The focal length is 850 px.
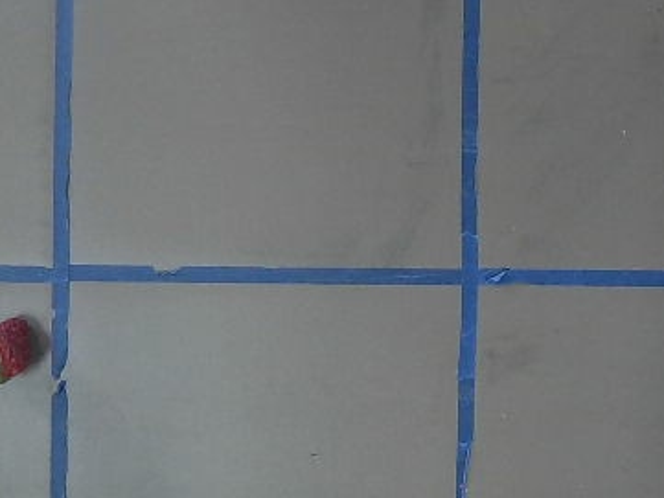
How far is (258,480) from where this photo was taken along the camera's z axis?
0.516 m

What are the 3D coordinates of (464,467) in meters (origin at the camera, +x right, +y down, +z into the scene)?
(0.080, 0.133, 0.511)

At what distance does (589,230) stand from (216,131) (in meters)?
0.233

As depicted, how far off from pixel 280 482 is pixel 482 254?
0.184 metres

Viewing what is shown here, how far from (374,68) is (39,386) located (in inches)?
10.87

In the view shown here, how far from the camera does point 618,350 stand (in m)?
0.509

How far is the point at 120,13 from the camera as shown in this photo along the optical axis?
0.523 meters

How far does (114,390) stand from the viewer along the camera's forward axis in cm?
52.0

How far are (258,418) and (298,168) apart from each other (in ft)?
0.500

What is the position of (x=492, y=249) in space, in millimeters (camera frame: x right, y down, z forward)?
(97, 0, 513)

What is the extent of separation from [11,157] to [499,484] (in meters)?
0.352

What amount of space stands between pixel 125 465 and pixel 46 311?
0.340 feet

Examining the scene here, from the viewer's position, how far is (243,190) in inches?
20.43

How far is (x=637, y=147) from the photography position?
0.510m

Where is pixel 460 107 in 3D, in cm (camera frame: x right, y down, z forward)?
(7.8, -8.5, 51.5)

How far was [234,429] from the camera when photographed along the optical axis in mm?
517

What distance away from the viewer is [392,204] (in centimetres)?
51.5

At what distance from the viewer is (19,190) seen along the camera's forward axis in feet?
1.719
